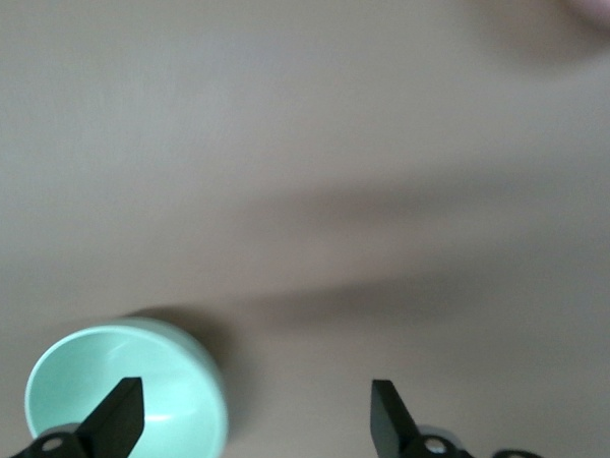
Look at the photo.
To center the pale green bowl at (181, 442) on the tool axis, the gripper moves 7 cm left and 10 cm down.
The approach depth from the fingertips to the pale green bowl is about 12 cm.
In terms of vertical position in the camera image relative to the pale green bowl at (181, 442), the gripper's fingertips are further up.
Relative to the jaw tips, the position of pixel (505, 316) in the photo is higher.
